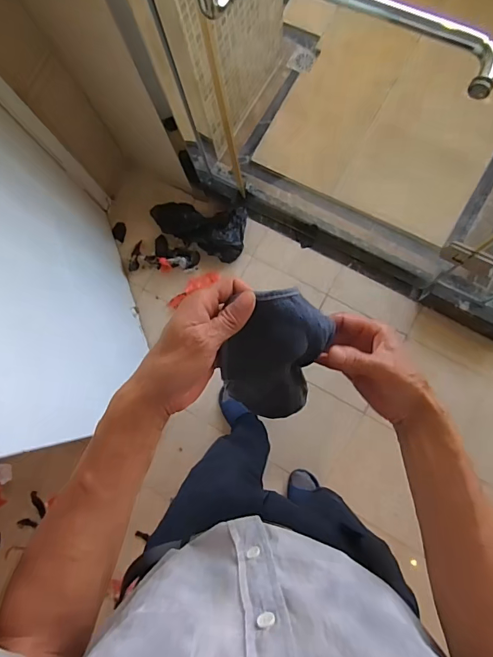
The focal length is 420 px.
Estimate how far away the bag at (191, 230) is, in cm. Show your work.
Edge pixels: (149, 214), (246, 220)
Physical span ≈ 34.4 cm
Apparent span = sqrt((246 - 149)^2 + (220 - 214)^2) = 97 px
Depth = focal length * physical span / apparent span = 420 * 34.4 / 97 = 148.9 cm
